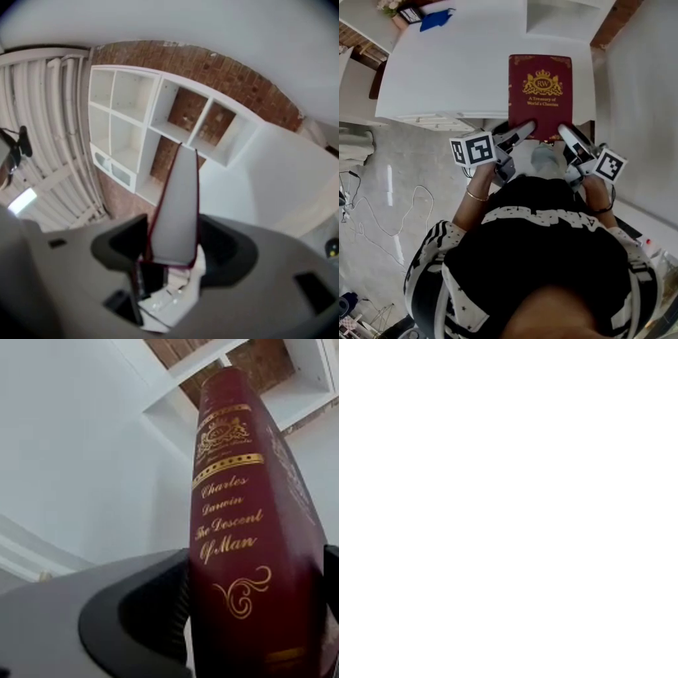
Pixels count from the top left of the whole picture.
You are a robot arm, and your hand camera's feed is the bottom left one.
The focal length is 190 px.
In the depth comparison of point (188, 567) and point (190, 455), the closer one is point (188, 567).
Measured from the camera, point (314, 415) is 63.5 cm away.
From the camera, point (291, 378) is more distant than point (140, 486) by 9.6 cm.
